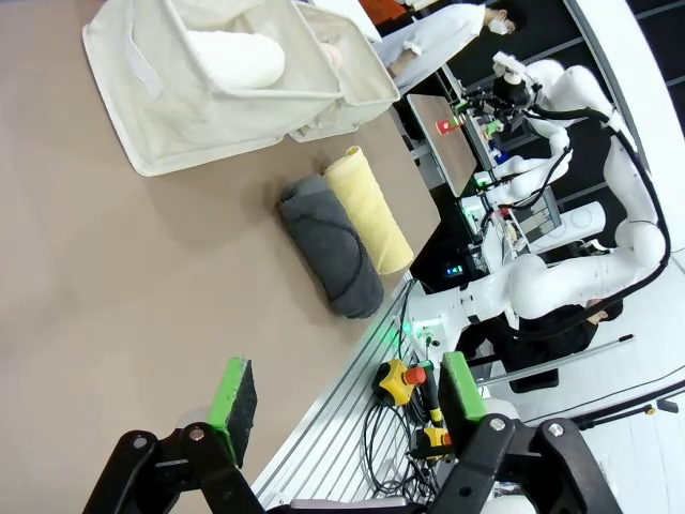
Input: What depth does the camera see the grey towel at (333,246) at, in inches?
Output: 19.9 in
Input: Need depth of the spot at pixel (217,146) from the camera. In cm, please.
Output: 41.3 cm
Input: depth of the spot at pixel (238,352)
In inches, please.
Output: 15.5 in
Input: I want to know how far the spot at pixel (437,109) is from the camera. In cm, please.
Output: 225.4 cm
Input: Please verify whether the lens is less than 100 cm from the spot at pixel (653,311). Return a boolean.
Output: False
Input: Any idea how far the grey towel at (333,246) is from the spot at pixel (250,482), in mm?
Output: 303 mm
